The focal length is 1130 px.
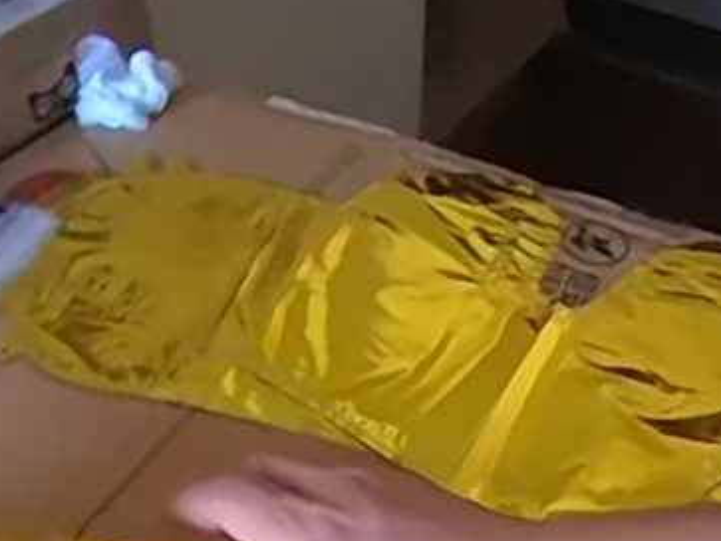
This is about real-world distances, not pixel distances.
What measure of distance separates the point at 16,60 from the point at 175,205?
0.408 feet

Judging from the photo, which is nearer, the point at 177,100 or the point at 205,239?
the point at 205,239

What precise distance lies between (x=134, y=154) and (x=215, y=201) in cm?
8.1

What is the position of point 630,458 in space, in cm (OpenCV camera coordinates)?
(12.1, 8.4, 50.0)

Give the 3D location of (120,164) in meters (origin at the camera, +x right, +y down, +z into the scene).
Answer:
(-0.141, -0.063, 0.677)

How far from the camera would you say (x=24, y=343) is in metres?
0.55

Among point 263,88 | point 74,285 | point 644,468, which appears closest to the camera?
point 644,468

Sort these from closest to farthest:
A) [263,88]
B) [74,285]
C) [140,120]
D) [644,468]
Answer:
1. [644,468]
2. [74,285]
3. [140,120]
4. [263,88]

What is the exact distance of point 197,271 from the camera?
0.59 m

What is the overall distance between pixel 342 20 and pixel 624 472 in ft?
3.15

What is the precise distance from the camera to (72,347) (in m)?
0.55

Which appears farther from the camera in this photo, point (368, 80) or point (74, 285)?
point (368, 80)

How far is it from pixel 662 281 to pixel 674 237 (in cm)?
4.6

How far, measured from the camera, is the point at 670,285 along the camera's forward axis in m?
0.59

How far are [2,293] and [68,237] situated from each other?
2.09 inches

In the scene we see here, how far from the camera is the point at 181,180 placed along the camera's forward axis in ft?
2.15

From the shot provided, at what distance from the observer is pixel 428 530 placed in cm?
38.3

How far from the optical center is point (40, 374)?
0.54m

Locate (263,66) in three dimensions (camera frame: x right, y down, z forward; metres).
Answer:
(-0.115, -0.241, 1.346)

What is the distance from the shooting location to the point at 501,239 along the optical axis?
2.044 ft

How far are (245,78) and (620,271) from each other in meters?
0.82

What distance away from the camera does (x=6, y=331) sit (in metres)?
0.56

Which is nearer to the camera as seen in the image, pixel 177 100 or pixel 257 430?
pixel 257 430
